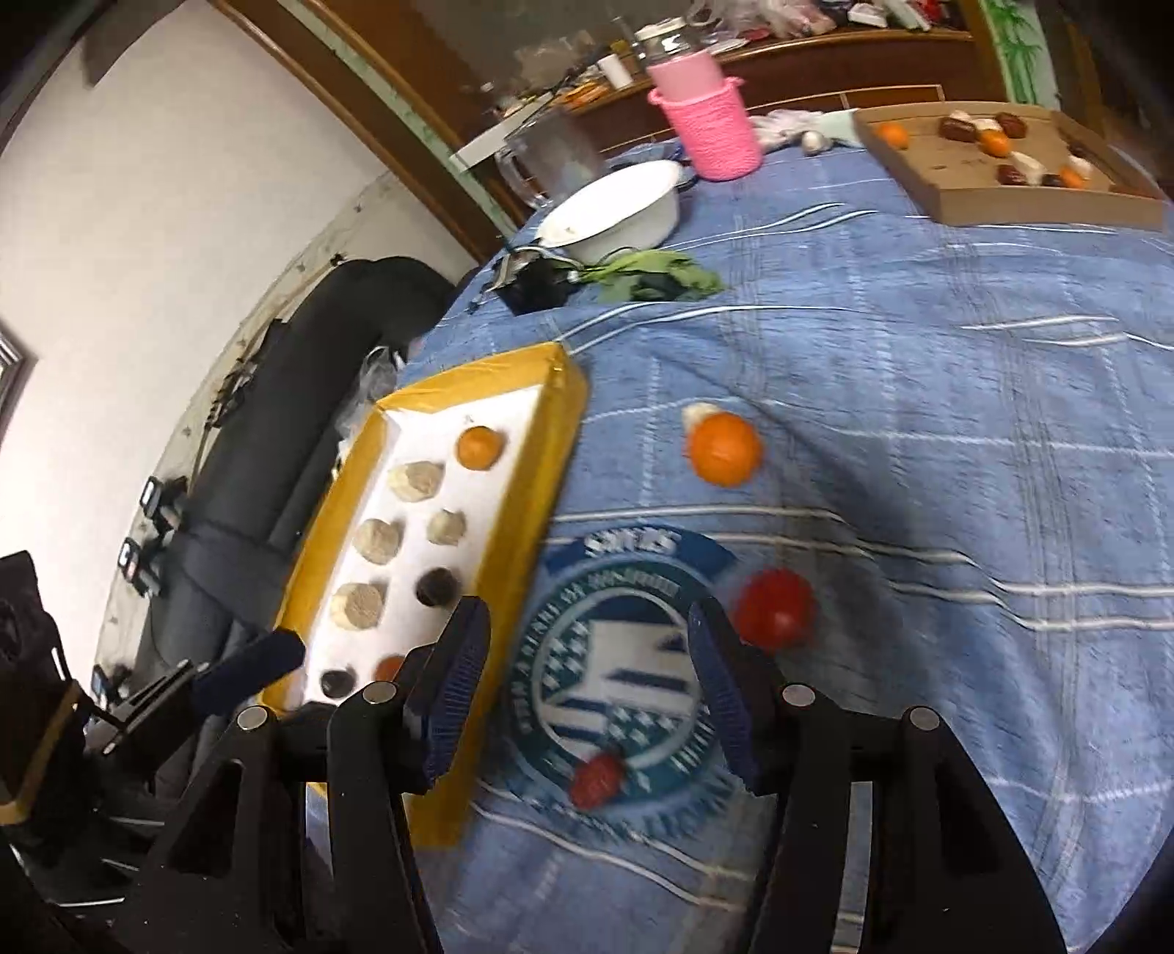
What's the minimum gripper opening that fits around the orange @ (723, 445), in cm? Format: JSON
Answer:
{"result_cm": 3.3}
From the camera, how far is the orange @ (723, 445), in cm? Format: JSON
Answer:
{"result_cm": 19.2}
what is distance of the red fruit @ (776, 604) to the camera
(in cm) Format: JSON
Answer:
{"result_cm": 15.0}
